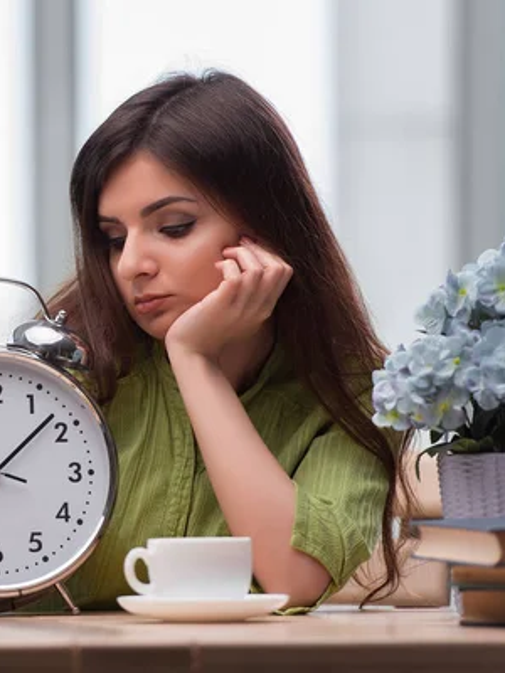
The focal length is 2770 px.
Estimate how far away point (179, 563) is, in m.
2.427
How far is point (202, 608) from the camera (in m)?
2.387
